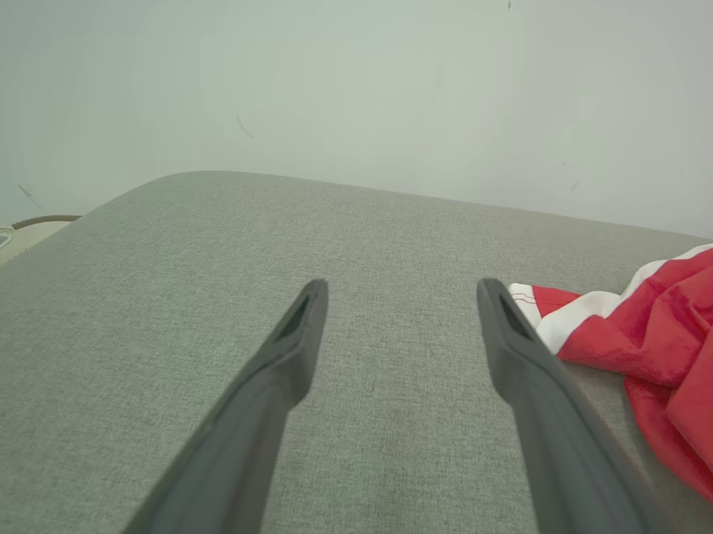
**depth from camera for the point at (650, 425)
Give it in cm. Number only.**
18.6

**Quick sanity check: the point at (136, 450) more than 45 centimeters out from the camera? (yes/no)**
no

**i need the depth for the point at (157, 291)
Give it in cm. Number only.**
27.1

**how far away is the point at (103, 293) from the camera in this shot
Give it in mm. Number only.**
272

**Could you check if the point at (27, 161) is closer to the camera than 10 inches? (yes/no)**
no

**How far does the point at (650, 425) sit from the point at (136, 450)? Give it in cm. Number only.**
25.9

